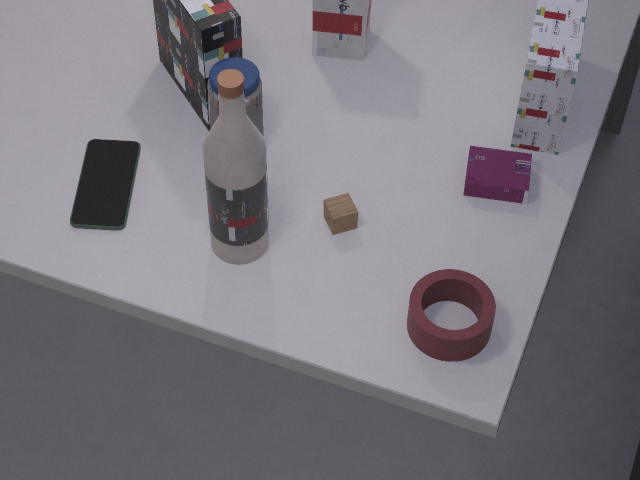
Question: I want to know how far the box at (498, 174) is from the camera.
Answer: 1.75 m

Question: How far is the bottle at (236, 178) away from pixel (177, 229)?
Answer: 0.20 m

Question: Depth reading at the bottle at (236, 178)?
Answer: 1.55 m

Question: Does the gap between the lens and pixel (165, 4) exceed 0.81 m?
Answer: yes

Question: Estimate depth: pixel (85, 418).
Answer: 2.29 m

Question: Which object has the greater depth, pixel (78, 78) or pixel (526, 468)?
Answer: pixel (526, 468)

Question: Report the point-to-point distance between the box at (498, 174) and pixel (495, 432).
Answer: 0.37 m

